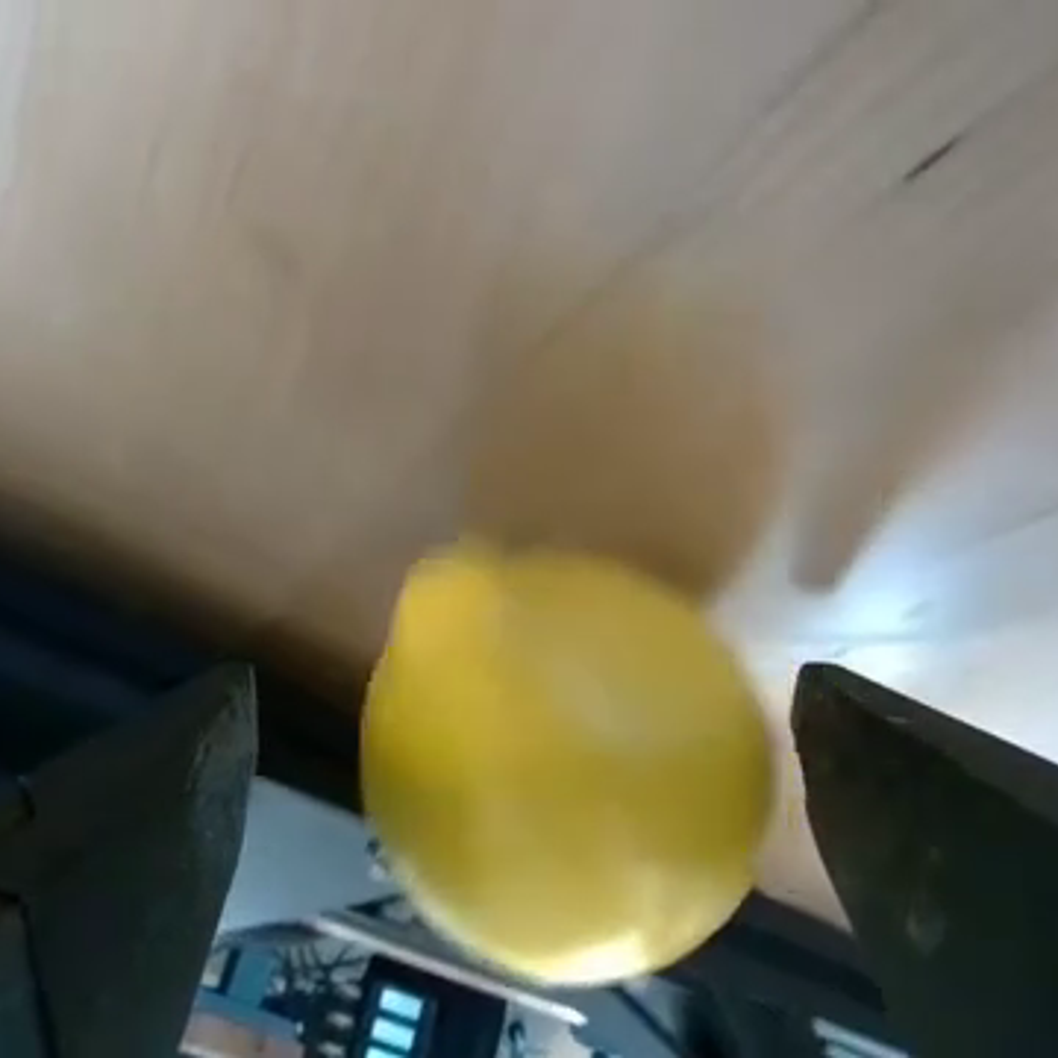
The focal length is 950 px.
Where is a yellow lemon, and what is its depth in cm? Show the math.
Pixel: (568, 768)
Edge pixels: (543, 982), (588, 555)
Apparent size = √((588 - 543)² + (982 - 555)²) = 429 px
True size ≈ 4.5 cm
Distance from the camera = focal length × true size / apparent size = 950 × 4.5 / 429 = 10.0 cm
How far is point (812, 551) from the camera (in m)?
0.103
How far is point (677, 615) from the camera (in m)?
0.103
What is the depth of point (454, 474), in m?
0.106
